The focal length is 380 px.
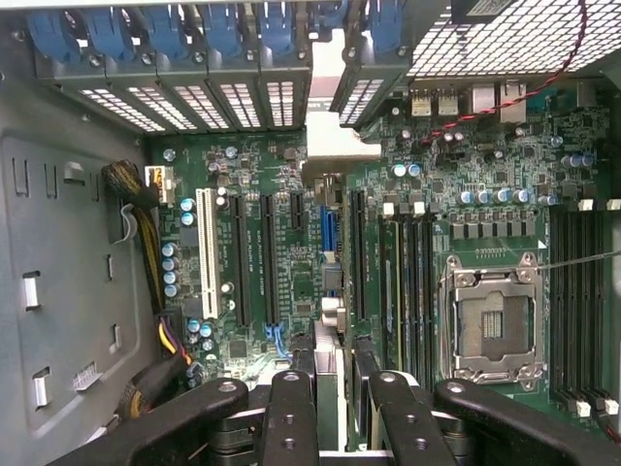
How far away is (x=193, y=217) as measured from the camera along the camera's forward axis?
0.831 ft

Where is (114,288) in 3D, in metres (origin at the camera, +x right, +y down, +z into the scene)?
(-0.107, 0.028, 0.209)

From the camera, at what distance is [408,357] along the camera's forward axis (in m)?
0.270

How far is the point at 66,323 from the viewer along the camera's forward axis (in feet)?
0.536

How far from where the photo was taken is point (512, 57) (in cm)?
20.1

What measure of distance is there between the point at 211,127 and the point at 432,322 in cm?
20.0

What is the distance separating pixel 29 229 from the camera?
144 millimetres

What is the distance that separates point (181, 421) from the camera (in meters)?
0.085

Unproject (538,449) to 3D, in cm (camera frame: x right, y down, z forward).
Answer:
(4.9, 4.5, 8.1)

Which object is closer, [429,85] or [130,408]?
[130,408]

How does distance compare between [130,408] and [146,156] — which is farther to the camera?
[146,156]

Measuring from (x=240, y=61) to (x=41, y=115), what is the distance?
0.083 meters

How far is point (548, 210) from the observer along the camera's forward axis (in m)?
0.271

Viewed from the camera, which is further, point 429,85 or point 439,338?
point 439,338

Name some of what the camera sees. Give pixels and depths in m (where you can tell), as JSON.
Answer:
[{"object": "empty CPU socket", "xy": [496, 325], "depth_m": 0.272}, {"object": "gpu", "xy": [331, 291]}]

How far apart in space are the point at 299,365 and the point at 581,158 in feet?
0.843

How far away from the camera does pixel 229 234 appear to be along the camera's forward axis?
262mm

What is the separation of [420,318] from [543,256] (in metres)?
0.101
